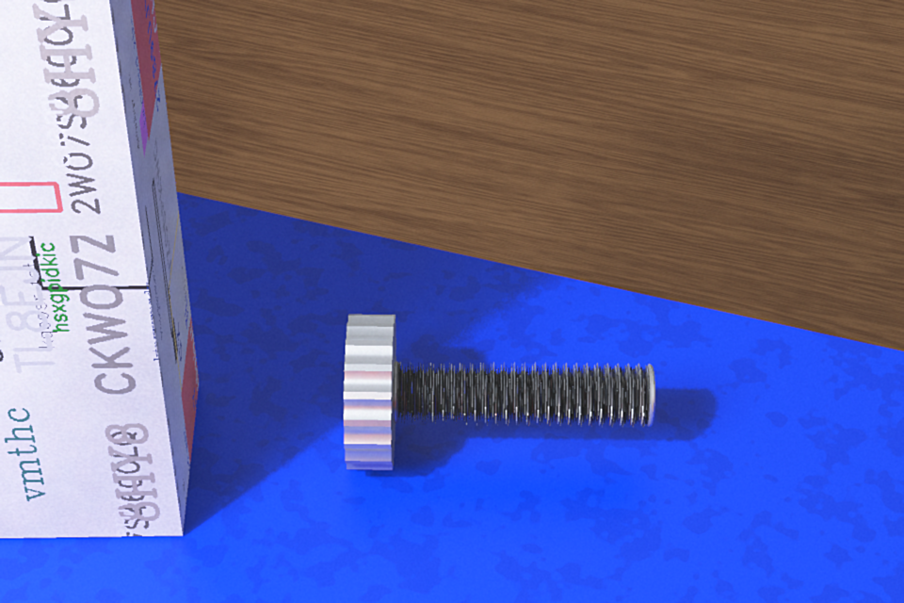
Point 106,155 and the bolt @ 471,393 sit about 12.3 centimeters from each other.
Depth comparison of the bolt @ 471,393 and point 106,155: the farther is the bolt @ 471,393.
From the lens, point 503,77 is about 200.4 centimeters away.
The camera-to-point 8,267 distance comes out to 38.4 centimeters.
